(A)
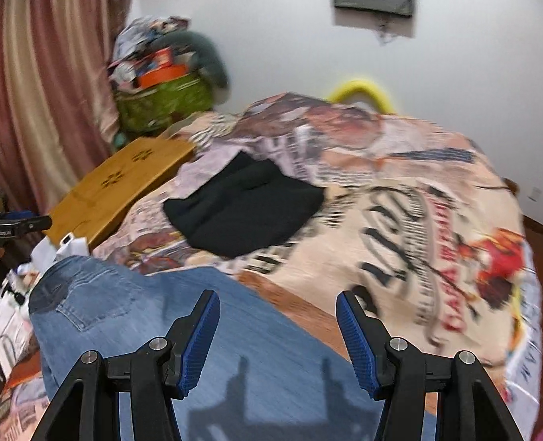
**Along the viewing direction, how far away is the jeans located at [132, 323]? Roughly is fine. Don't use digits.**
twenty-two centimetres

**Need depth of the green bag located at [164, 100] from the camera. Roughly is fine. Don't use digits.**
one hundred twenty-three centimetres

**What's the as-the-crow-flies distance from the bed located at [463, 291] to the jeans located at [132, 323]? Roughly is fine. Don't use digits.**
forty-two centimetres

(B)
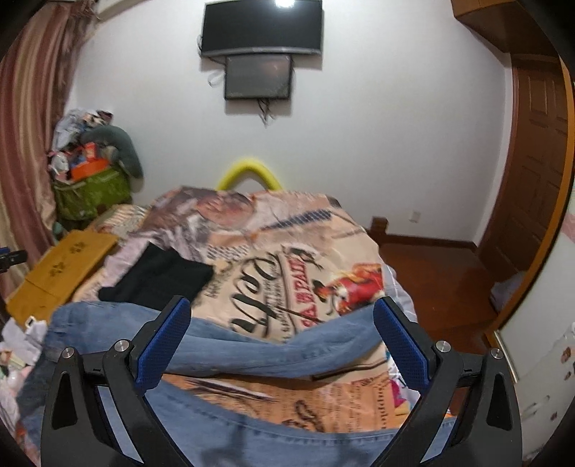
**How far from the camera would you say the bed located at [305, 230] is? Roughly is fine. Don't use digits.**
sixty centimetres

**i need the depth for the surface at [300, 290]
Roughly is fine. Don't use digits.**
forty-two centimetres

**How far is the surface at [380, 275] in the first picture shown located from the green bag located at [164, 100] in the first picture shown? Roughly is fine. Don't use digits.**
one hundred forty-six centimetres

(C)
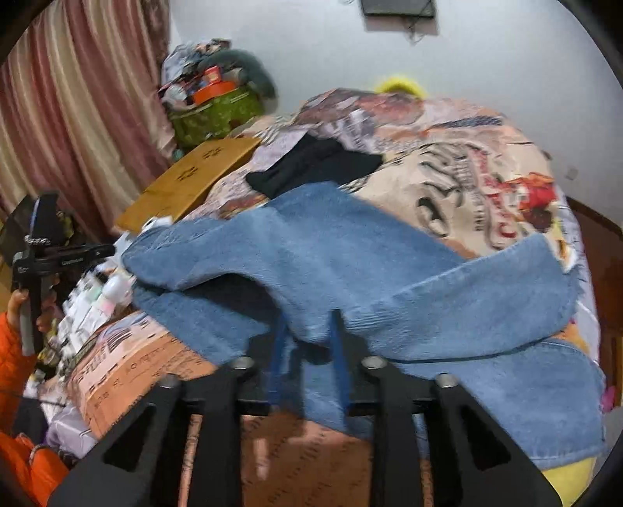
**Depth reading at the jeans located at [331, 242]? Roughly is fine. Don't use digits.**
twenty-two centimetres

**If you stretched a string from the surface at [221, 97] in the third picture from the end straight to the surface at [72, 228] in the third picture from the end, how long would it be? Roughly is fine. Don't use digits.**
one hundred forty-two centimetres

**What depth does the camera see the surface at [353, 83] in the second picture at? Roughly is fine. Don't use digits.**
one hundred seven centimetres

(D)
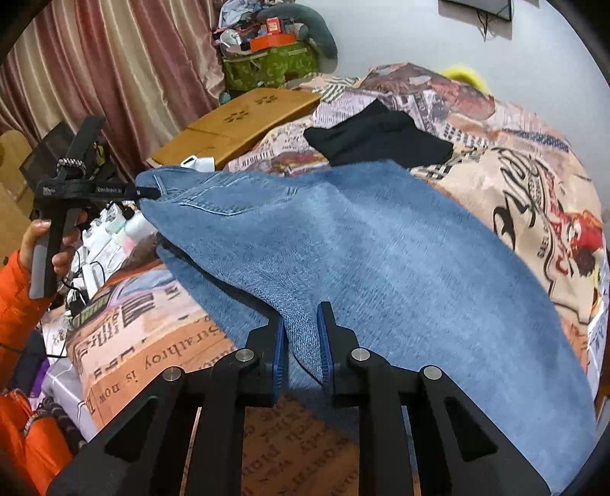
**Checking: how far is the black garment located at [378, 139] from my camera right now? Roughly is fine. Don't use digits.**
forty-three centimetres

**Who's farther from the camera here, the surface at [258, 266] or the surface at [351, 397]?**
the surface at [258, 266]

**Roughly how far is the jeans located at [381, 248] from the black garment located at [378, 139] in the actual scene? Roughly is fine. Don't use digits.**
thirty-seven centimetres

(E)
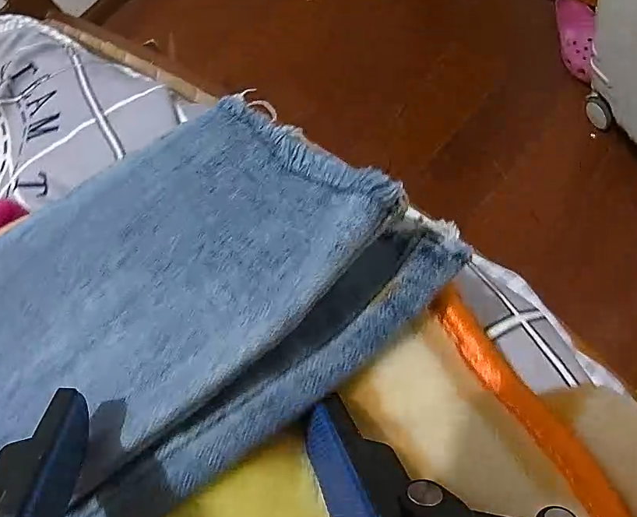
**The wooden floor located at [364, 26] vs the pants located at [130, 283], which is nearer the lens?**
the pants

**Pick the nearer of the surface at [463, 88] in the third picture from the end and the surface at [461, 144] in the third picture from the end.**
the surface at [461, 144] in the third picture from the end

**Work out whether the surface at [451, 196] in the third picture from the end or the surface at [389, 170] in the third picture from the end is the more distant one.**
the surface at [389, 170] in the third picture from the end

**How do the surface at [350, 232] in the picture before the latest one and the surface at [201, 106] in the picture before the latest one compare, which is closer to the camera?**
the surface at [350, 232] in the picture before the latest one

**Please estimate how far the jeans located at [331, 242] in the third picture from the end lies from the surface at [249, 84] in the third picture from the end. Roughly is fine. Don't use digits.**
one hundred sixty-six centimetres

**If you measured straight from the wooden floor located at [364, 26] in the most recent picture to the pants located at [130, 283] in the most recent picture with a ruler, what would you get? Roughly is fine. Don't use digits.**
one hundred one centimetres

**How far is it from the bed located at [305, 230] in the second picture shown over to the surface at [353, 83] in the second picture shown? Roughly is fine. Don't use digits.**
one hundred twelve centimetres

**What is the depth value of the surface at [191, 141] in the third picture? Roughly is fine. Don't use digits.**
one hundred fifty centimetres

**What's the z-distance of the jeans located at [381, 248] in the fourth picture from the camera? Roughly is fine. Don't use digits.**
sixteen centimetres

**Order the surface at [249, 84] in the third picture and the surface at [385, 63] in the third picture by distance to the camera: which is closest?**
the surface at [385, 63] in the third picture

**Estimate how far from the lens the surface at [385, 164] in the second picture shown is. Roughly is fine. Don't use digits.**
one hundred thirty-five centimetres

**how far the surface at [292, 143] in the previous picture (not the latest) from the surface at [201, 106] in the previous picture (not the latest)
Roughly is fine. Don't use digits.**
one hundred thirty-six centimetres

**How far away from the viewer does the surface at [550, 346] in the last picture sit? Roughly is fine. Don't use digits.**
nineteen centimetres

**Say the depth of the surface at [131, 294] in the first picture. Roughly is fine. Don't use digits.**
twenty-seven centimetres

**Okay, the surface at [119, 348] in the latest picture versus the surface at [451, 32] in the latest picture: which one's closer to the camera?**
the surface at [119, 348] in the latest picture

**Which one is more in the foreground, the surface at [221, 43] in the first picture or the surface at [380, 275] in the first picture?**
the surface at [380, 275] in the first picture

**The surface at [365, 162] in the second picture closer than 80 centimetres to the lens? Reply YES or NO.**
NO

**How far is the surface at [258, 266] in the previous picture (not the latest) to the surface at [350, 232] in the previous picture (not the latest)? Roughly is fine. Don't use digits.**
seven centimetres

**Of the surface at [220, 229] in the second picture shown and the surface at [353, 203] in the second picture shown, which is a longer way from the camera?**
the surface at [353, 203] in the second picture shown

